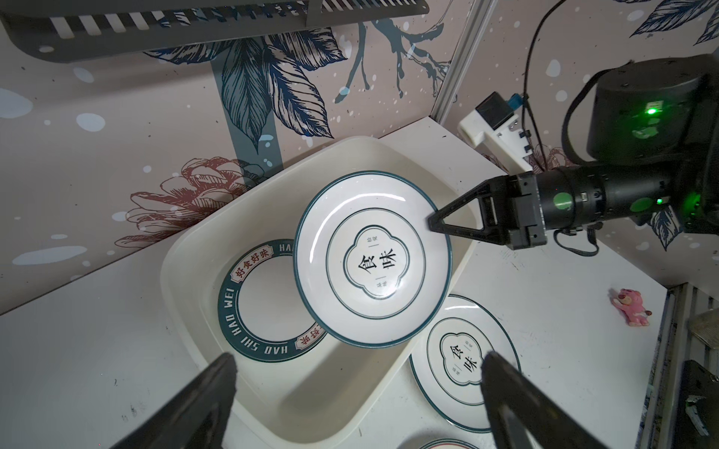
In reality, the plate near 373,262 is 18cm wide.
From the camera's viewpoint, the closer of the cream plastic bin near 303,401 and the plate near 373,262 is the plate.
